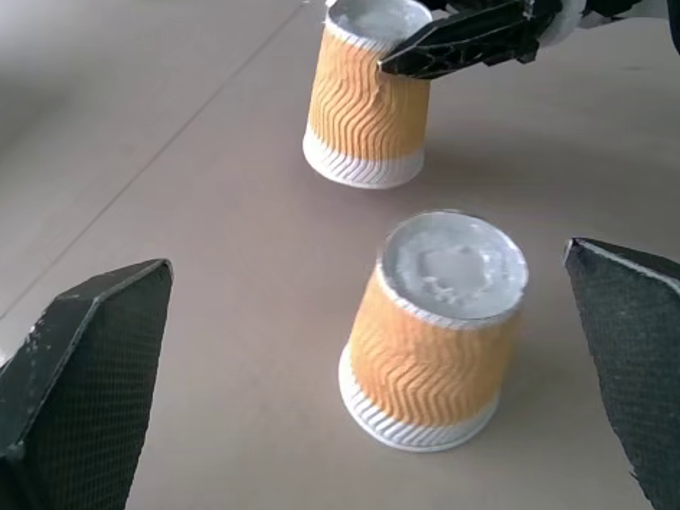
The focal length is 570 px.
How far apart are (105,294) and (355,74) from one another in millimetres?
234

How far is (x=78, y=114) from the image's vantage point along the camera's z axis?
37.9 centimetres

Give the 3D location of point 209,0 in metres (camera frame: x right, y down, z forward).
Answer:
(-0.116, -0.226, 0.494)

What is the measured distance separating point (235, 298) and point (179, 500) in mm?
99

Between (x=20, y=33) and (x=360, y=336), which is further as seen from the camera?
(x=20, y=33)

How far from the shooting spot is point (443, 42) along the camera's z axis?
27.4 cm

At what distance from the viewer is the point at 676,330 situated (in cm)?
7.2

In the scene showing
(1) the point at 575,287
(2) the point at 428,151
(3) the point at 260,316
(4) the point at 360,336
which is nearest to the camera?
(1) the point at 575,287

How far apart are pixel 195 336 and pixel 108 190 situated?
0.12m

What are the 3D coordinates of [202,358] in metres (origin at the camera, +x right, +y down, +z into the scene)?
(-0.064, 0.048, 0.265)

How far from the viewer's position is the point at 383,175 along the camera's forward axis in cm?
32.0

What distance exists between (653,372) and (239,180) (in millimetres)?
292

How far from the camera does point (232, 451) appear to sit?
23.7cm

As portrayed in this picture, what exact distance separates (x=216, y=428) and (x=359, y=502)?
0.07m

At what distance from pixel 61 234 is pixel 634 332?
0.984 feet

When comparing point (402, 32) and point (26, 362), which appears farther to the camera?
point (402, 32)

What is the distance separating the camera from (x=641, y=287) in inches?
3.15

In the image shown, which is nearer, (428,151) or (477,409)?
(477,409)

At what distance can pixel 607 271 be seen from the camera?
89 mm

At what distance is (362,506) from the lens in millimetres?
227

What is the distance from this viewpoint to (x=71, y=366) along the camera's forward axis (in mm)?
64

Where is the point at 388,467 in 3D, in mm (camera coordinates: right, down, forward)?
(20, 88, 238)

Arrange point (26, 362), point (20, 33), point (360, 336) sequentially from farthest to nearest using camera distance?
point (20, 33)
point (360, 336)
point (26, 362)
